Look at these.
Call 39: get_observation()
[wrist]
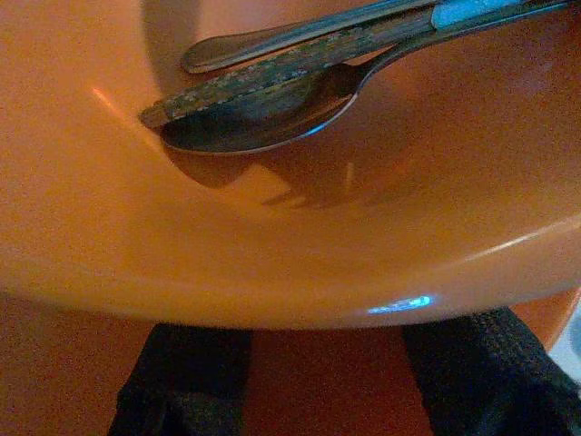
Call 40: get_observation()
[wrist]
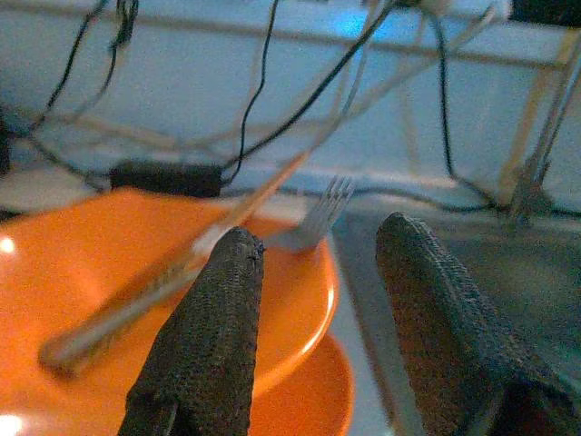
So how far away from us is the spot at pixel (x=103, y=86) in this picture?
Approximately 45.2 cm.
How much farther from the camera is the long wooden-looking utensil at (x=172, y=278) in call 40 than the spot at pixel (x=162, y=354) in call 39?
15.2 cm.
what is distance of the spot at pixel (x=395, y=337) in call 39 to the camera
Approximately 7.6 cm.
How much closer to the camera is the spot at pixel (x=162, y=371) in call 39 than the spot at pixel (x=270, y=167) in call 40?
44.1 cm.
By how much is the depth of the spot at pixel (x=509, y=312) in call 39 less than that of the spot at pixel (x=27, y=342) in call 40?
11.0 cm.
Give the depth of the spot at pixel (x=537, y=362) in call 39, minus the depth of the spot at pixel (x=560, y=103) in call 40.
-37.2 cm.
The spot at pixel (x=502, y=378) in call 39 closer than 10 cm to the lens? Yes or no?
Yes.
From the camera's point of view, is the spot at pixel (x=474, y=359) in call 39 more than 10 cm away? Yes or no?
No.
